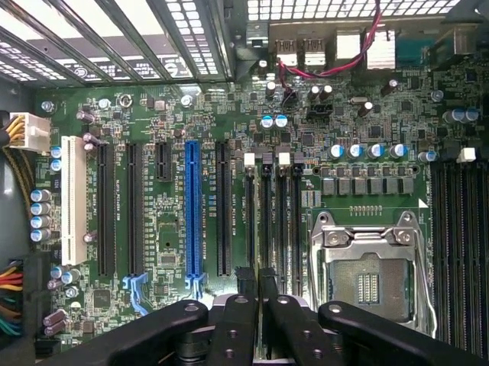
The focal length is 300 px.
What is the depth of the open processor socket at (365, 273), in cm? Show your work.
True size ~ 7.5 cm
Opposite edges: (311, 273), (426, 273)
Apparent size = 426 - 311 = 115 px
Distance = focal length * true size / apparent size = 300 * 7.5 / 115 = 19.6 cm
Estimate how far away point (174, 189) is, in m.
0.209
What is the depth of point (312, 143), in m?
0.205
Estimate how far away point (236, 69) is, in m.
0.208
